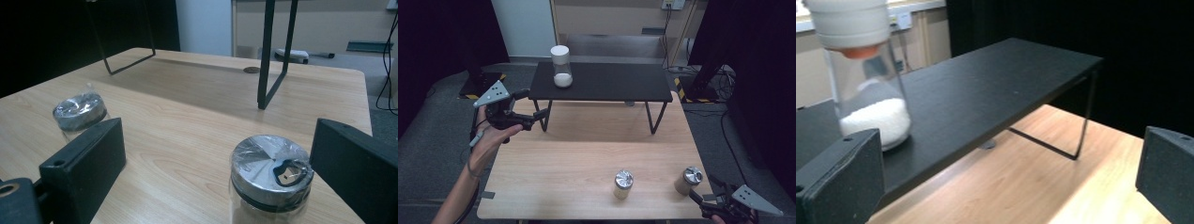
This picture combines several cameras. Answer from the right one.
The jar @ (866, 65) and the spot at (955, 64): which is further from the camera?

That would be the spot at (955, 64).

The spot at (889, 167) and the spot at (1018, 214): which is further from the camera?

That would be the spot at (1018, 214).

The spot at (1053, 136) and the spot at (1062, 22): which is further from the camera?

That would be the spot at (1062, 22).

The spot at (1148, 209) and the spot at (810, 186): which is further from the camera?

That would be the spot at (1148, 209).

How far apart are the spot at (1062, 22) and the jar @ (866, 65) in real space, point to point? Round it.

Straight line: 1.11 metres.

